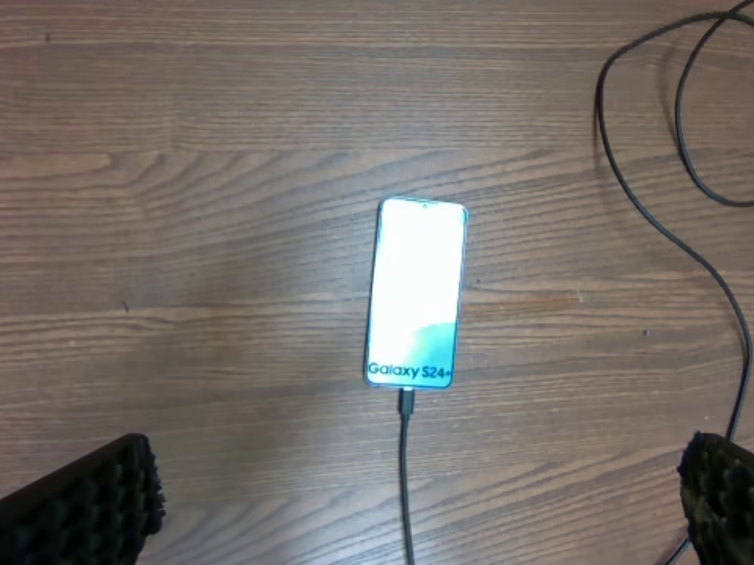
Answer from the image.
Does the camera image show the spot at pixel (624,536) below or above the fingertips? below
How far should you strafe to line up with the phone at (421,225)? 1.5 centimeters right
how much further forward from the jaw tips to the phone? 34.2 centimeters
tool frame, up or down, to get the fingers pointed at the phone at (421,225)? down
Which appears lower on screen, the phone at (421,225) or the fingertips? the fingertips
